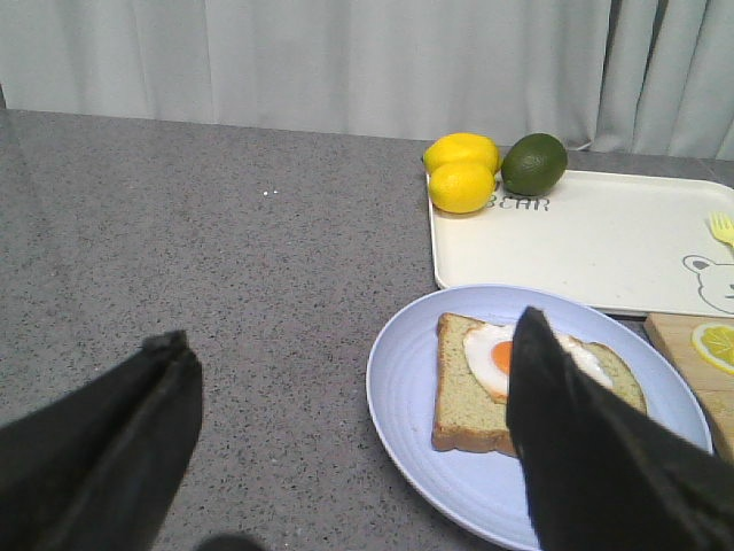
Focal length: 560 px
the way the lime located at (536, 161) has to move sideways to be horizontally centred in the shot: left.
from the camera's view, the plate located at (477, 488) is, relative to the white tray located at (621, 243), on the left.
In the image, the lemon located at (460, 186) is, relative to the white tray located at (621, 243), on the left.
the depth move for the lime to reach the plate located at (477, 488), relative to the camera, is closer
The depth of the lemon relative to the plate located at (477, 488), from the camera's perspective: farther.
For the plate located at (477, 488) versus the lemon in the camera frame, the vertical direction is down.
